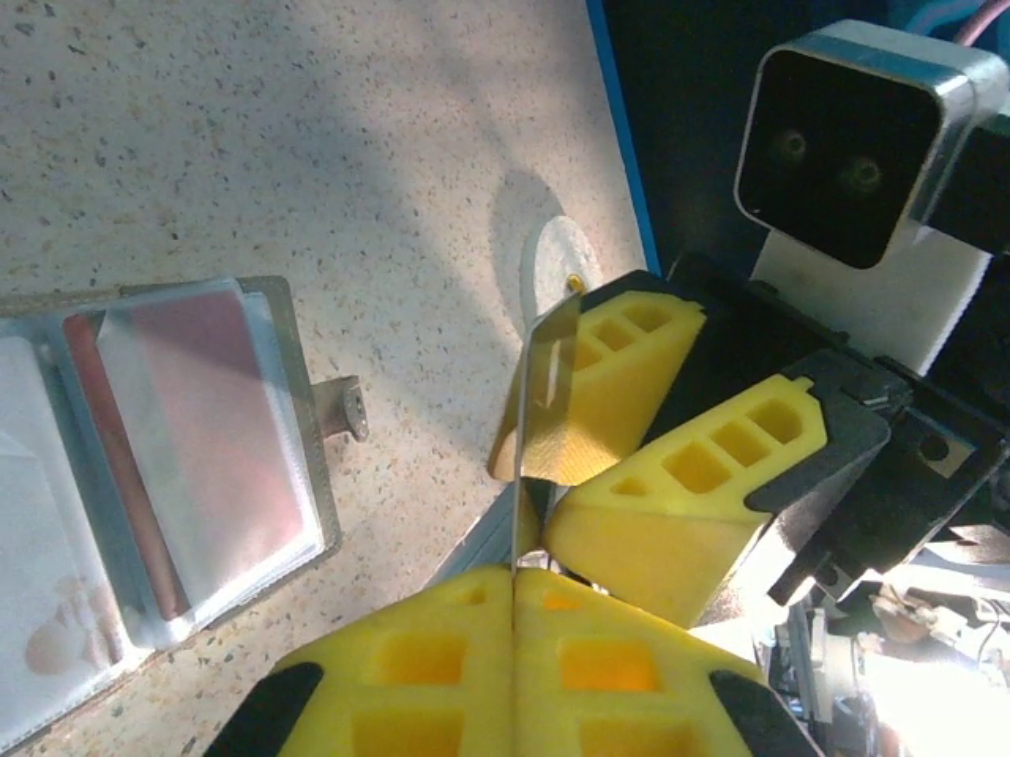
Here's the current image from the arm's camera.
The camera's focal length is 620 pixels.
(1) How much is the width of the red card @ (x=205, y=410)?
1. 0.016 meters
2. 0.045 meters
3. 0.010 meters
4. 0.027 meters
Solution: 2
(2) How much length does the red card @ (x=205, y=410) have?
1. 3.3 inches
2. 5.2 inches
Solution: 1
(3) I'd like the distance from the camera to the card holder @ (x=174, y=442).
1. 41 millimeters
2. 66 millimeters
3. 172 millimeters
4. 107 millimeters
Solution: 3
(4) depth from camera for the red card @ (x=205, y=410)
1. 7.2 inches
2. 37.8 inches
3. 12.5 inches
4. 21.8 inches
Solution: 1
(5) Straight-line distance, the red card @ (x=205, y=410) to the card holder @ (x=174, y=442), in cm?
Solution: 1.3 centimeters.
